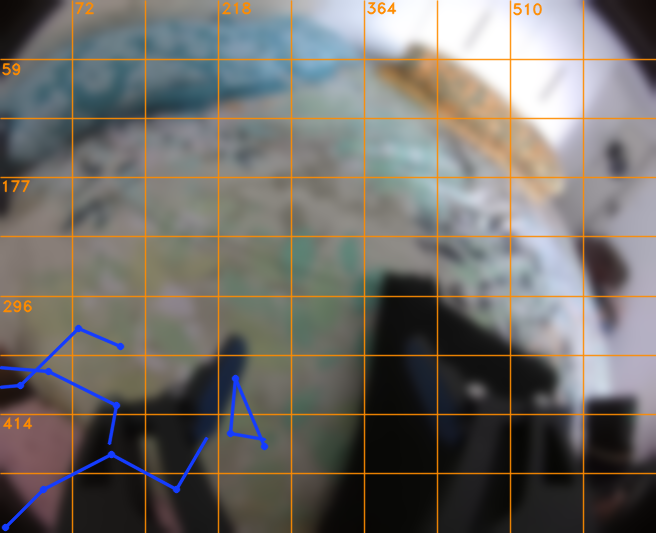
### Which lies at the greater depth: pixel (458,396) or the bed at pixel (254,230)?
The bed at pixel (254,230)

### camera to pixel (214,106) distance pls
342 mm

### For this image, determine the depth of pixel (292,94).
468 mm

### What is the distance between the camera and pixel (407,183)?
410 mm

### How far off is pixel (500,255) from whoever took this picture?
415 mm

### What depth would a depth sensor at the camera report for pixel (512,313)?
331 mm

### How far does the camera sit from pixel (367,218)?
313 mm

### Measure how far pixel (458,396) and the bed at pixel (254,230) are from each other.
220 mm

